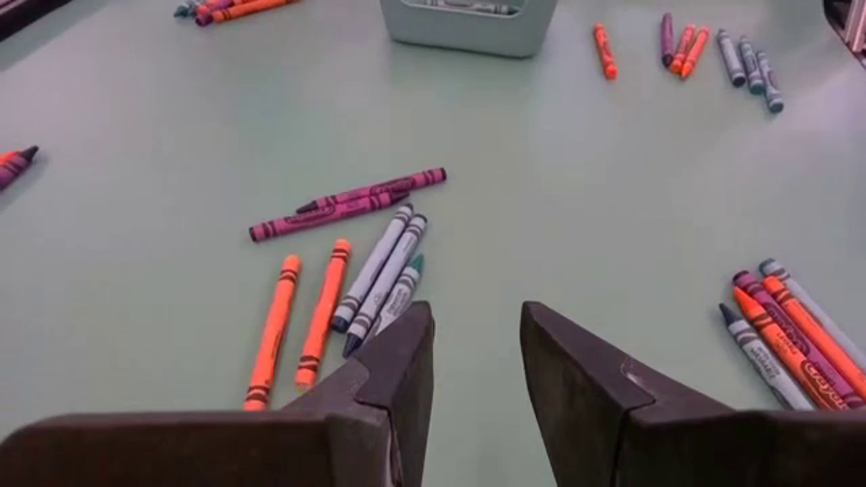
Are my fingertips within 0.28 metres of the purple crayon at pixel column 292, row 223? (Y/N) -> Y
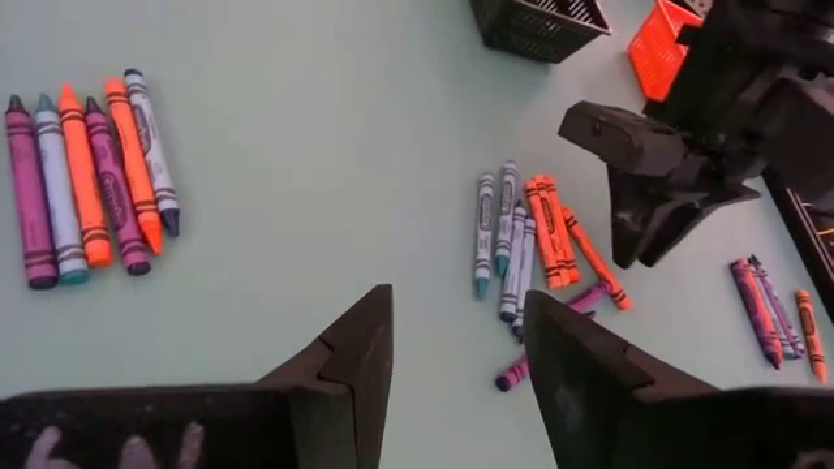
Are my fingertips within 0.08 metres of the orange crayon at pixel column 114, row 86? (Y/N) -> N
